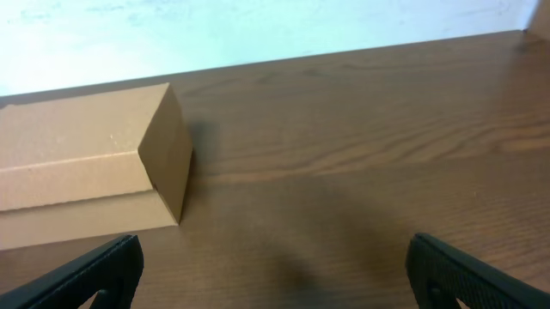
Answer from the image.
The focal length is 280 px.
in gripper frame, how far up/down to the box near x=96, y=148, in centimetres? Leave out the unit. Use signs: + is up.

-2.2

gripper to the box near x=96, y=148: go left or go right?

left

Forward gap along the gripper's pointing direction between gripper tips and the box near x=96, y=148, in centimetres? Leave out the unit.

14.0

